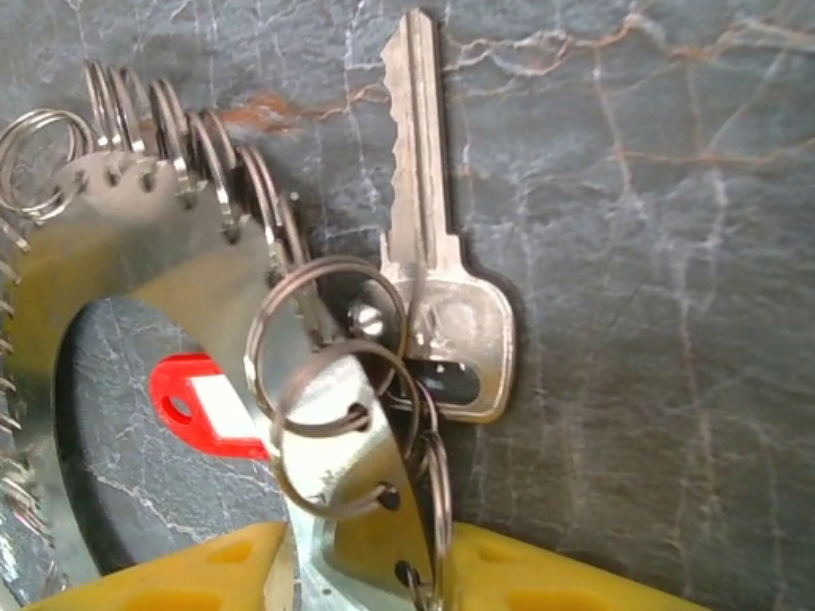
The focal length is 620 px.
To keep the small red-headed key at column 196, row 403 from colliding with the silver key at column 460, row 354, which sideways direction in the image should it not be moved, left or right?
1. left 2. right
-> 2
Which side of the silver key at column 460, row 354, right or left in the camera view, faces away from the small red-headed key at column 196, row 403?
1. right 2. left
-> 1
